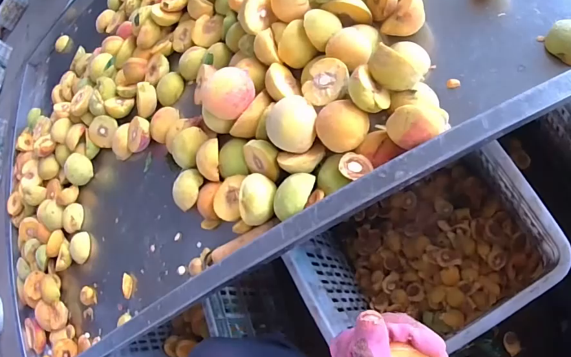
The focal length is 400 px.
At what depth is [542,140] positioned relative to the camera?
66.9 centimetres

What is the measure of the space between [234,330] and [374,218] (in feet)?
1.207

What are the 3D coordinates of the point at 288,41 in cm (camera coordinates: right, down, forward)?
(-0.4, -17.4, 49.1)

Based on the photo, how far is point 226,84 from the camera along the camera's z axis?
483 mm

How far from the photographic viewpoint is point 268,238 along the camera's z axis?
0.435 metres

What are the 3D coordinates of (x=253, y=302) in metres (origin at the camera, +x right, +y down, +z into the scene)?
(-0.076, 0.254, 0.813)

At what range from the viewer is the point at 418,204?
0.768 meters

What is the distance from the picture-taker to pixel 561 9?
38.9cm

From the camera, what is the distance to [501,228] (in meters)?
0.618

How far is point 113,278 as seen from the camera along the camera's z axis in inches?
25.21

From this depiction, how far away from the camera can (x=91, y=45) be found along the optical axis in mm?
937

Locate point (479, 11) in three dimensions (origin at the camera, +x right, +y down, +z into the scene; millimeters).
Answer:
(236, -231, 449)

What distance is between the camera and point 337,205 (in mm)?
402
